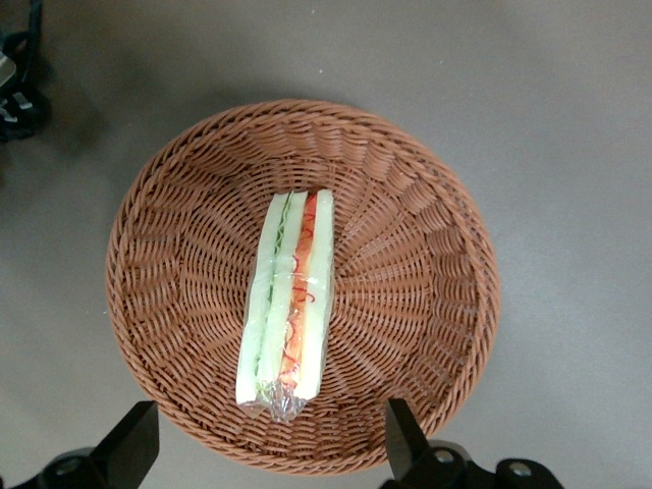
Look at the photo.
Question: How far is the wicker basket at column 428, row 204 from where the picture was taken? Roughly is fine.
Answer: 29 cm

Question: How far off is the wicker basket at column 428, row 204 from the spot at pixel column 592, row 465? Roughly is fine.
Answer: 29 cm

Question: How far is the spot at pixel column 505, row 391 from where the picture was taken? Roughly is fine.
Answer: 35 cm

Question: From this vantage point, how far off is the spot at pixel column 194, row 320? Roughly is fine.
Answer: 35 cm

